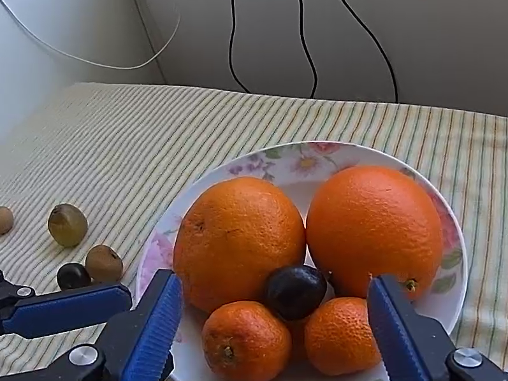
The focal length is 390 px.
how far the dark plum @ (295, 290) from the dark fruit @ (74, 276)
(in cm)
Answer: about 16.5 cm
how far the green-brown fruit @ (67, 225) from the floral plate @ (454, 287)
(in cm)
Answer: about 26.9 cm
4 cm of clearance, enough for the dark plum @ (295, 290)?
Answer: yes
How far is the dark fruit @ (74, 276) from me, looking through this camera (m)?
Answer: about 0.239 m
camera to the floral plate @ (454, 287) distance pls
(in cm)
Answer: about 17.1 cm
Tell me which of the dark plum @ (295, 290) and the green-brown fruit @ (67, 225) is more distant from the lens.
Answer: the green-brown fruit
